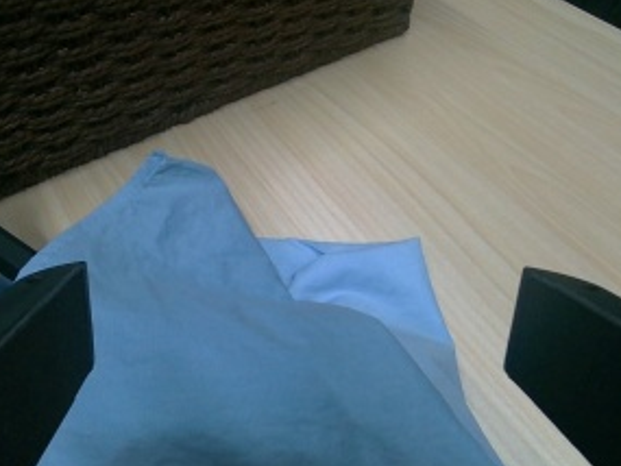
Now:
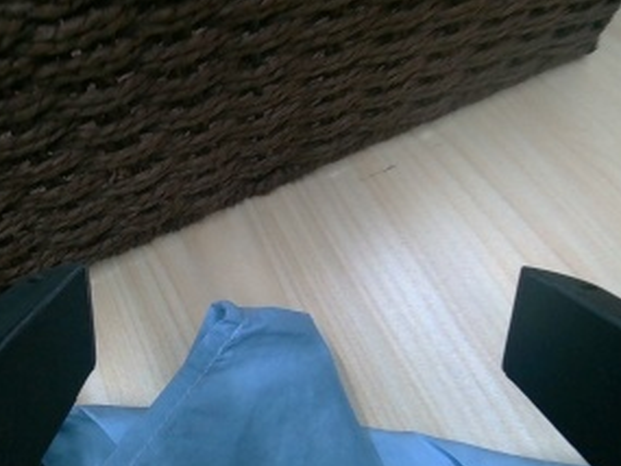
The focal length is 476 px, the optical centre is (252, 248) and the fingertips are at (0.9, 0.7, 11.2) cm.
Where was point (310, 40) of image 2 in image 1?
[199, 0]
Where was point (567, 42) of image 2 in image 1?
[384, 19]
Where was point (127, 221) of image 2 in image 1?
[89, 130]
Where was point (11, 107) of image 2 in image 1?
[18, 28]
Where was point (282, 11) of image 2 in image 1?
out of view
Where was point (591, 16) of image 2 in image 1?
[395, 1]
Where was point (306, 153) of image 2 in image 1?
[211, 90]
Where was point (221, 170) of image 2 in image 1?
[152, 96]
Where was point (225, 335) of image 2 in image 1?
[155, 163]
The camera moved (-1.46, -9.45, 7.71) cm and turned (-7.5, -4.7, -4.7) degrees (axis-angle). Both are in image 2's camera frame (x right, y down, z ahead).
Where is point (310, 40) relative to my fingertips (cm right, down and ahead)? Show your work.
In image 1: (199, 0)
Lens distortion: small
With the camera's turn undone = (199, 0) rotated by (7.5, 4.7, 4.7) degrees = (260, -86)
Shift in y = -86 - 40 = -126 px
Pixels from centre = -86 - 248 = -334 px
Depth = (focal length · move down - pixels from centre · move ahead) / shift = (476 · (-9.45) - (-334) · 7.71) / (-126) = (-4498.2 - (-2575.14)) / (-126) = -1923.06 / (-126) = 15.3 cm
Right of the camera = (x - centre x) · depth / focal length = (310 - 252) · 15.3 / 476 = 1.9 cm
Down from the camera = (y - centre y) · depth / focal length = (40 - 248) · 15.3 / 476 = -6.7 cm
Offset = (right, down, depth) - fingertips = (1.9, -6.7, 15.3) - (0.9, 0.7, 11.2) = (1.0, -7.4, 4.1) cm
Would closing now pinch that exact spot? no
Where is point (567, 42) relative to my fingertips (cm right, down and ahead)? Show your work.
In image 1: (384, 19)
Lens distortion: small
With the camera's turn undone = (384, 19) rotated by (7.5, 4.7, 4.7) degrees = (462, -57)
Shift in x = 462 - 567 = -105 px
Pixels from centre = 462 - 252 = 210 px
Depth = (focal length · move right - pixels from centre · move ahead) / shift = (476 · (-1.46) - 210 · 7.71) / (-105) = (-694.96 - 1619.1) / (-105) = -2314.06 / (-105) = 22.0 cm
Right of the camera ≈ 14.7 cm
Down from the camera ≈ -9.7 cm
Offset = (right, down, depth) - fingertips = (14.7, -9.7, 22.0) - (0.9, 0.7, 11.2) = (13.8, -10.4, 10.8) cm
Would closing now pinch that exact spot? no
